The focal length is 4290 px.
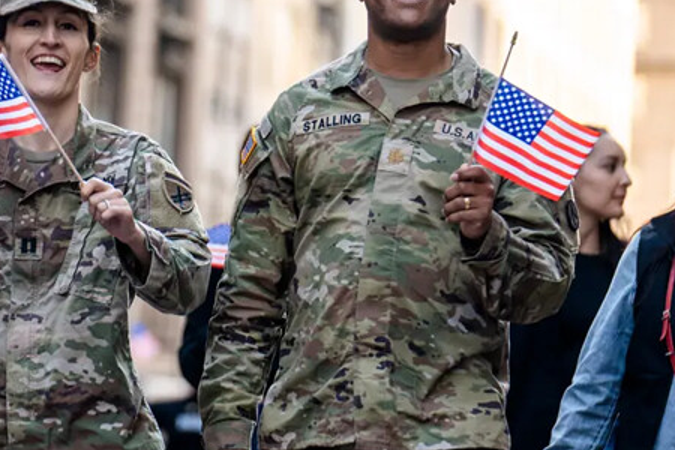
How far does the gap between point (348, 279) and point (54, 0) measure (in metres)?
1.39

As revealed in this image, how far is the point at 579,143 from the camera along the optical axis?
1233 cm

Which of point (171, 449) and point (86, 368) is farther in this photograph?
point (171, 449)

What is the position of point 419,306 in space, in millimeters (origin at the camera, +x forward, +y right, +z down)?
(11938, 228, 228)

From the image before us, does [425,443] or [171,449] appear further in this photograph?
[171,449]

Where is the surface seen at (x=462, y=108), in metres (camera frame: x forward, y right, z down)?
(12.33, 0.36, -0.33)

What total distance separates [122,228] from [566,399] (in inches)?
94.0

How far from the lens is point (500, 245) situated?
38.1 ft

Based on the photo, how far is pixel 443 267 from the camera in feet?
39.3

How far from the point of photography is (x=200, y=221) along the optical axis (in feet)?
42.9

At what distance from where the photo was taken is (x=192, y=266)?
12.4 m

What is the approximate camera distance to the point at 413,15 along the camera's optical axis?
40.1 feet

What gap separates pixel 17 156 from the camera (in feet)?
42.0

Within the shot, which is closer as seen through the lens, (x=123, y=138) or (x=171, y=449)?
(x=123, y=138)

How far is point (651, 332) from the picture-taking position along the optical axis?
1330cm

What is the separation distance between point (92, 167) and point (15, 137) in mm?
246

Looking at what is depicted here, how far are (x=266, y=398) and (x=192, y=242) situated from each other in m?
0.67

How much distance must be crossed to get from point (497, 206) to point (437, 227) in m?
0.46

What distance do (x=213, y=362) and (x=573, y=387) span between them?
1.86 m

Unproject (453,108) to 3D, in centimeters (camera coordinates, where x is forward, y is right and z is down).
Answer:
(1232, 33, -33)

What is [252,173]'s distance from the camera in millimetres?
12481
